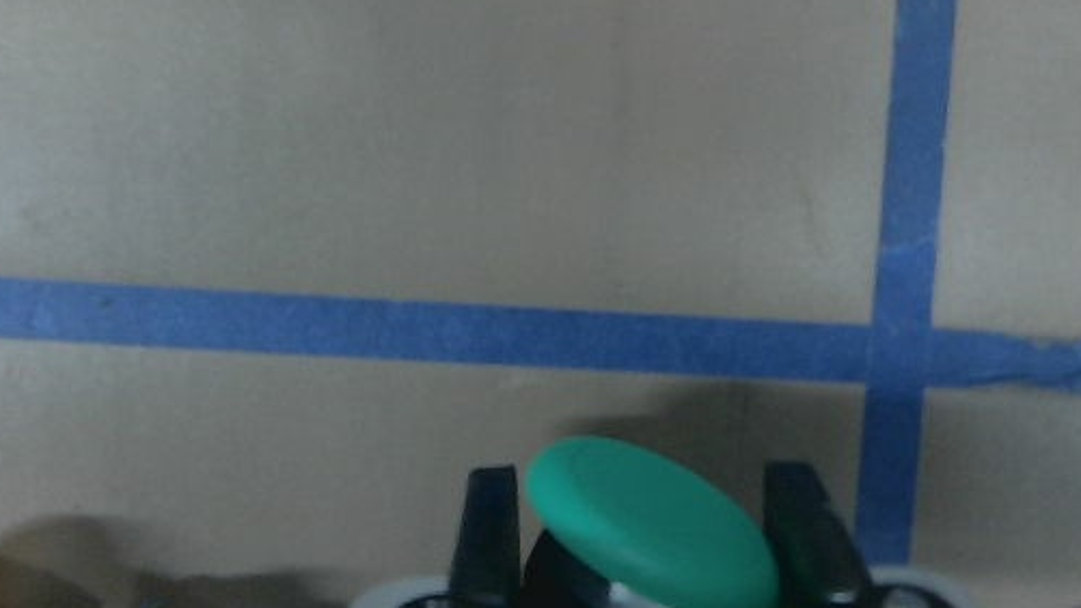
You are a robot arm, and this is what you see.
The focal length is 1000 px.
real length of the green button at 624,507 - 0.04 meters
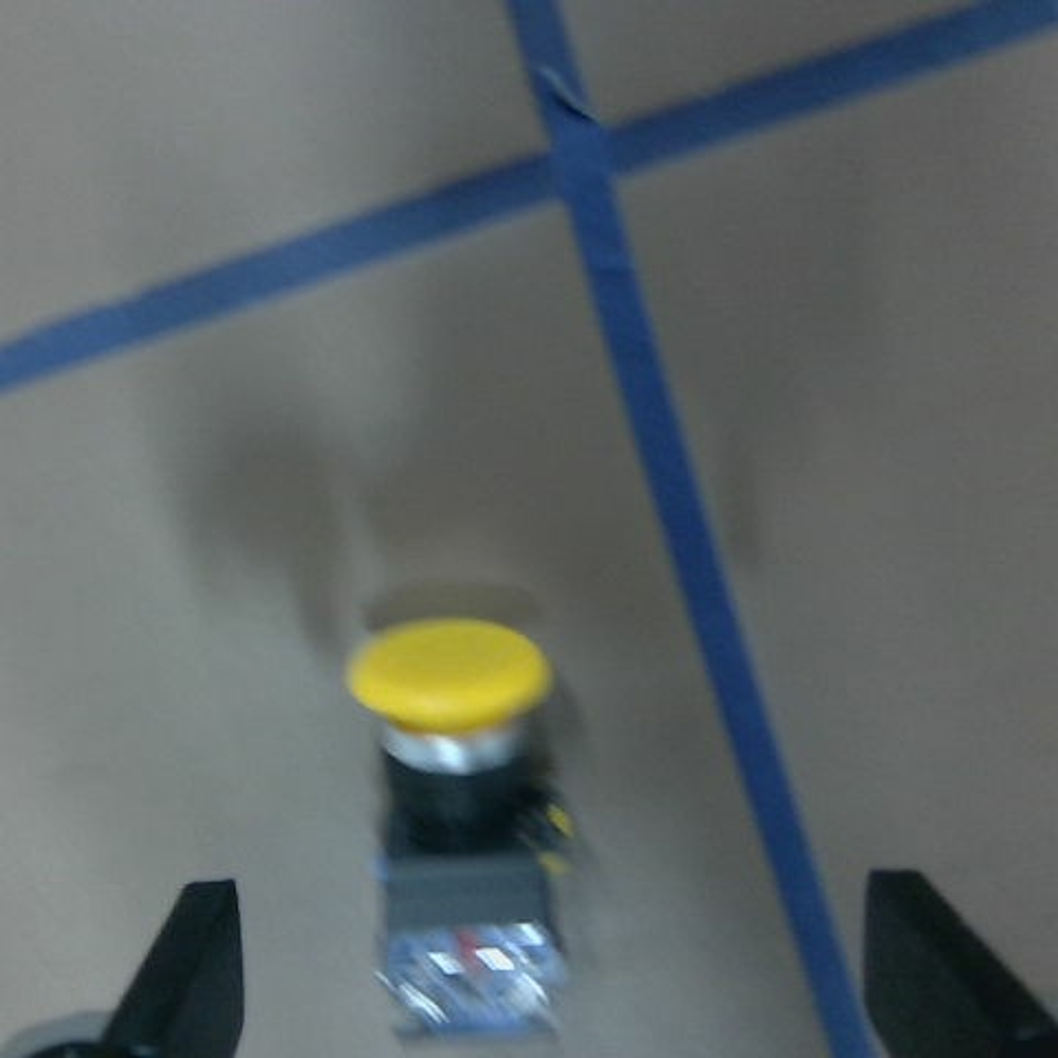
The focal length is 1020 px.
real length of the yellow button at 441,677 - 0.04 meters
